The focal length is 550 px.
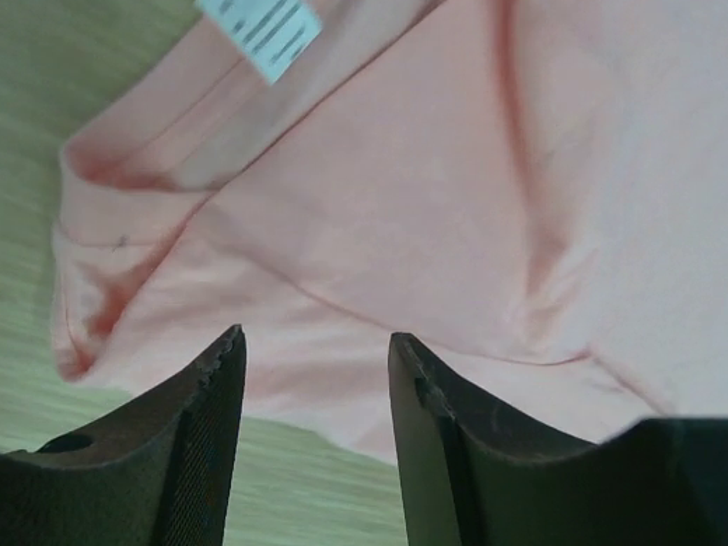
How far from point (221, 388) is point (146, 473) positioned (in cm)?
4.6

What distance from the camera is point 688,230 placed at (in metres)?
0.295

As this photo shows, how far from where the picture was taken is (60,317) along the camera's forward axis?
0.187 m

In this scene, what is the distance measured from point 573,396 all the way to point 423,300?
0.127 m

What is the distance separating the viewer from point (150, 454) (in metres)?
0.066

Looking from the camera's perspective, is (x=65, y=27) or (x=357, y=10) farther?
(x=357, y=10)

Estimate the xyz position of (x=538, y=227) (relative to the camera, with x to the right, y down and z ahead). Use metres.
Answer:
(0.078, -0.021, 0.252)

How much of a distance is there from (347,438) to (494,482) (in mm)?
211

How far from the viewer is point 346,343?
9.39 inches

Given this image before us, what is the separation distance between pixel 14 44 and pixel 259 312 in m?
0.120

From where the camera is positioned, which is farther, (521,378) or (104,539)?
(521,378)

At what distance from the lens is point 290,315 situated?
222mm

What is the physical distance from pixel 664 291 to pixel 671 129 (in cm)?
9.2

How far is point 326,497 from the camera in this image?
0.272 meters

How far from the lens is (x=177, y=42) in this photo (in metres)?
0.168

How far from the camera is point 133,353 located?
7.96 inches

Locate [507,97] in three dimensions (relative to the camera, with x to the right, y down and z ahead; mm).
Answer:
(57, -69, 220)

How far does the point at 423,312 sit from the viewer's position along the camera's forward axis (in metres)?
0.248

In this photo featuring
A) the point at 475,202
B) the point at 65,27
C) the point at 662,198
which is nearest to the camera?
the point at 65,27

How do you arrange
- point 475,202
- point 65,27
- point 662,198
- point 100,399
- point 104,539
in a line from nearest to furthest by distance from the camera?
point 104,539 → point 65,27 → point 100,399 → point 475,202 → point 662,198

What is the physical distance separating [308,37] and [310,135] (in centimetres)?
3.2

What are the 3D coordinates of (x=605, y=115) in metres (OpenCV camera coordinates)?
(0.105, -0.069, 0.244)

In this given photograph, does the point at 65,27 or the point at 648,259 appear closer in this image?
the point at 65,27
